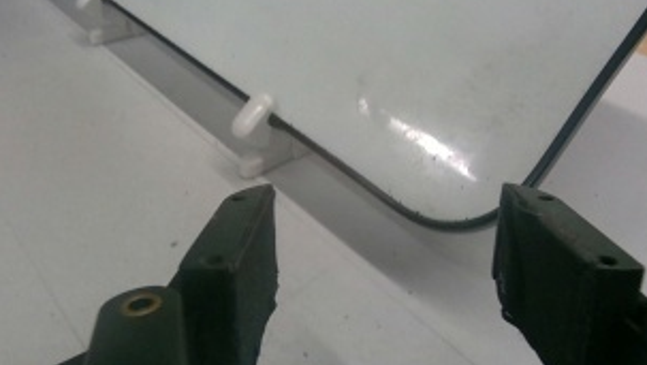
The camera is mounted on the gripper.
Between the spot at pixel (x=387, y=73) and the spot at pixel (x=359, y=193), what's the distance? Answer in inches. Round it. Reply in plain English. They're about 2 in apart.
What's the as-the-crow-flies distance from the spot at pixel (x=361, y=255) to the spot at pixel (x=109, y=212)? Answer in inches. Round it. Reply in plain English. About 4 in apart.
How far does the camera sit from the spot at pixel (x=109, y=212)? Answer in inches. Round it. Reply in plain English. Approximately 8 in.
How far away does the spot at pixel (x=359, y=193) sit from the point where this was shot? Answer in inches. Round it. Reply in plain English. Roughly 9 in from the viewpoint.
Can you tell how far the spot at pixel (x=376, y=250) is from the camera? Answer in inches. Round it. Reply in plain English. 8 in from the camera.
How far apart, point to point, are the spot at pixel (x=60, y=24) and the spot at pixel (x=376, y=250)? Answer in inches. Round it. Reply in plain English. Estimated: 11 in.
